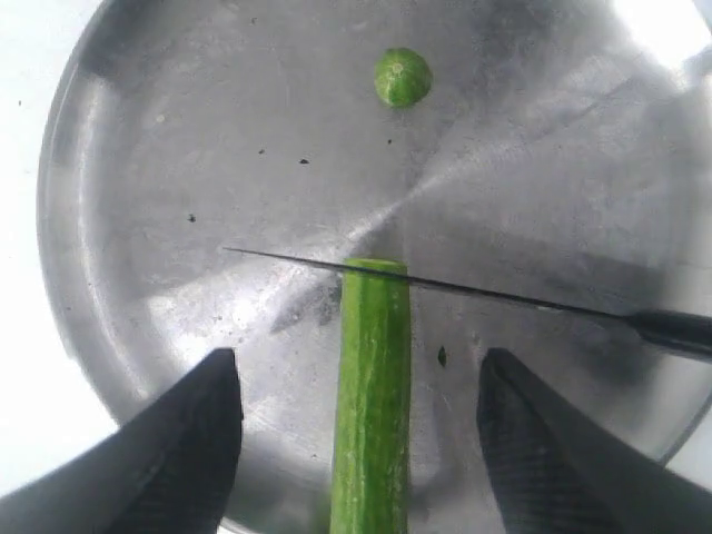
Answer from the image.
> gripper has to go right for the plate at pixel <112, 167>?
No.
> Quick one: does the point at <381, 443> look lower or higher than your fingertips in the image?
Lower.
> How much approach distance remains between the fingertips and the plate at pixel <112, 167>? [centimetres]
9.8 cm.
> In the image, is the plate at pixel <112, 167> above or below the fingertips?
Above.
